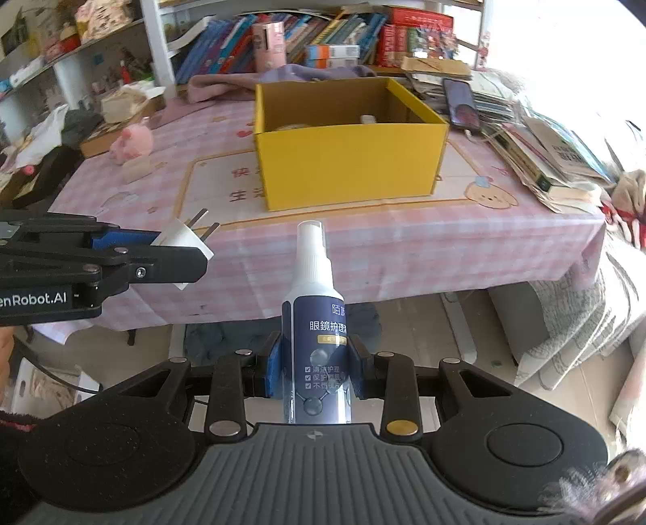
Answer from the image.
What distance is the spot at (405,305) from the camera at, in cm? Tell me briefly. Looking through the camera, the spot at (405,305) is about 113.7 cm away.
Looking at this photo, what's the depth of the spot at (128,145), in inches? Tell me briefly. The spot at (128,145) has a depth from the camera of 19.0 in.
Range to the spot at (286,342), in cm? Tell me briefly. The spot at (286,342) sits 13.0 cm from the camera.
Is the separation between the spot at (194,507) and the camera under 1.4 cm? no
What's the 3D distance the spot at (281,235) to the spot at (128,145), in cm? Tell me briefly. The spot at (281,235) and the spot at (128,145) sit about 40.1 cm from each other.
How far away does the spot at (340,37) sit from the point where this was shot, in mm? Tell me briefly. The spot at (340,37) sits 683 mm from the camera.
